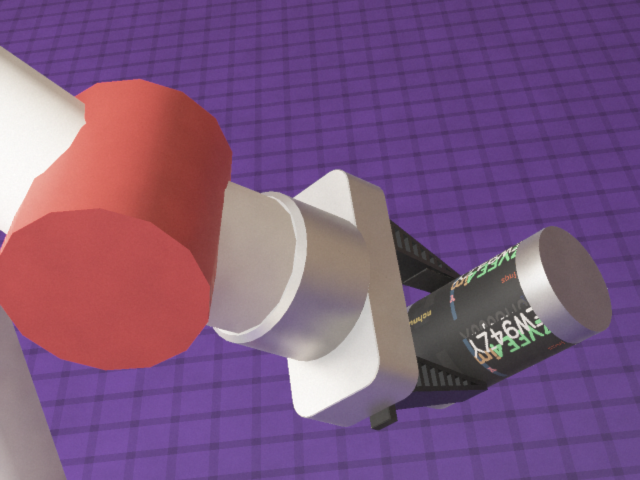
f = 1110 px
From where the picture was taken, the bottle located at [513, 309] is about 56.5cm away.
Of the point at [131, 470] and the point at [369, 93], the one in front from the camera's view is the point at [131, 470].
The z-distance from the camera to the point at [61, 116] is 45.9cm.
